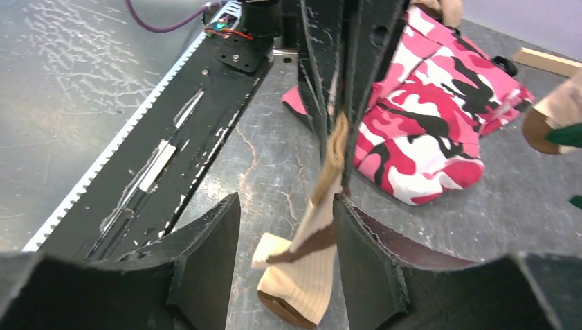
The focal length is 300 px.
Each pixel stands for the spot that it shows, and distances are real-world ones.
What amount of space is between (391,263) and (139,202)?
1.194 ft

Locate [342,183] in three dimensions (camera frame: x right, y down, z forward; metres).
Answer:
(0.029, 0.010, 0.167)

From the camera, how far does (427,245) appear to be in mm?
382

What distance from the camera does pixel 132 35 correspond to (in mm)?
477

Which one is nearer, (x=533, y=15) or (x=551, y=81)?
(x=551, y=81)

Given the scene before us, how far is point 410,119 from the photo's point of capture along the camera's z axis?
16.27 inches

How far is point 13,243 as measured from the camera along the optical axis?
330mm

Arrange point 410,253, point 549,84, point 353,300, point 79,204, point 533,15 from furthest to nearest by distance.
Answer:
point 533,15
point 549,84
point 79,204
point 353,300
point 410,253

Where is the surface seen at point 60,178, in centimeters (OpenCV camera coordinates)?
(-28.5, 1.7, 36.6)

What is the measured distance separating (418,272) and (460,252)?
1.292 ft

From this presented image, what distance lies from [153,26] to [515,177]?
2.007 feet

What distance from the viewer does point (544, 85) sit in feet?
1.74

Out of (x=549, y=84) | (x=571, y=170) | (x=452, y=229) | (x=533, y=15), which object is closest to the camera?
(x=452, y=229)

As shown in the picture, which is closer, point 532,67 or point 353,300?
point 353,300

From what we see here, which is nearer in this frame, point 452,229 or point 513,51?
point 452,229

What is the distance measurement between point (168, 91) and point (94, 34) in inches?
6.67

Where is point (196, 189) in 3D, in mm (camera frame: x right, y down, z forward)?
(-121, 32, 382)

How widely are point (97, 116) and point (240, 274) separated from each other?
292mm

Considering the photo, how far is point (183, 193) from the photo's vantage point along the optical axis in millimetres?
376

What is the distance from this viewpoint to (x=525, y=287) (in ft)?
0.11

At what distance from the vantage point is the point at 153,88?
0.44m

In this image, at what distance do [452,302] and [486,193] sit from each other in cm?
45.4

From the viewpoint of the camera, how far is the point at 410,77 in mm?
451
